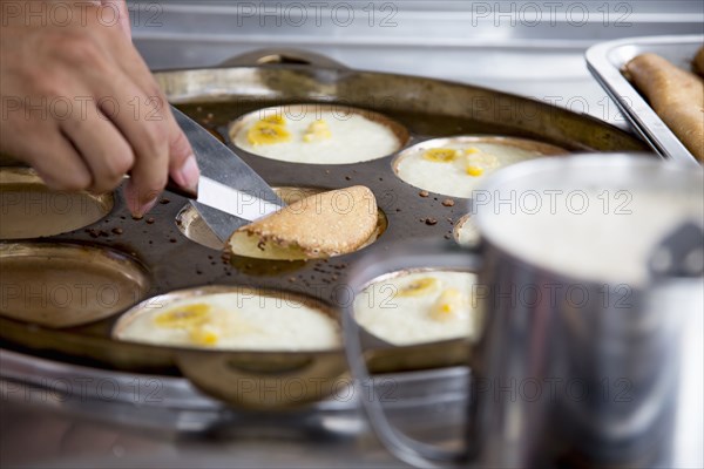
Input: What length does the pancake near (232, 324) have? A rough figure will do.
Output: Approx. 0.10 m
Input: distance from camera to the pancake near (232, 324)? A rough figure will do.
Output: Approx. 0.68 m
